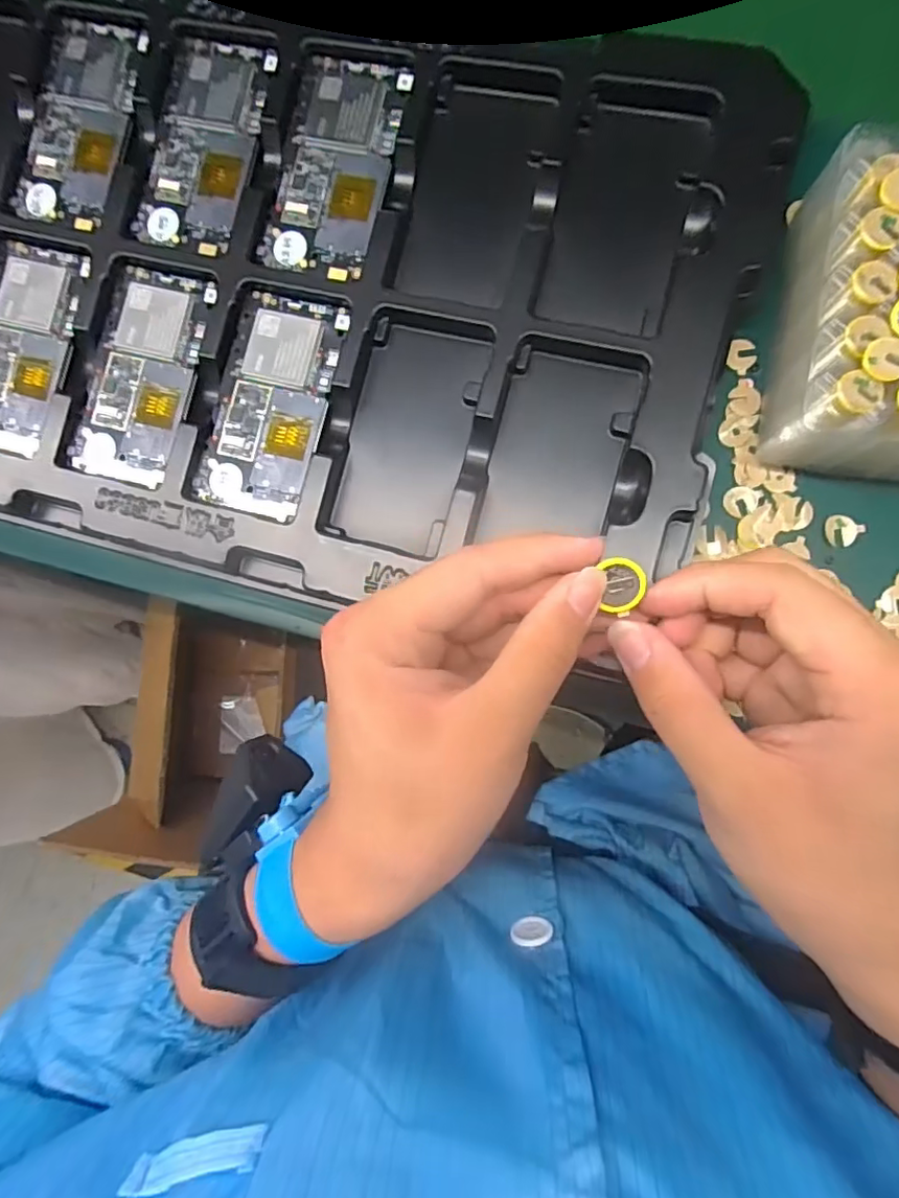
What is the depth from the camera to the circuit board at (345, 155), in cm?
34.4
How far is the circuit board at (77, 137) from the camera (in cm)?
36.6
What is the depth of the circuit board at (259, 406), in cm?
34.2
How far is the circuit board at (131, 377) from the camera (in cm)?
35.4
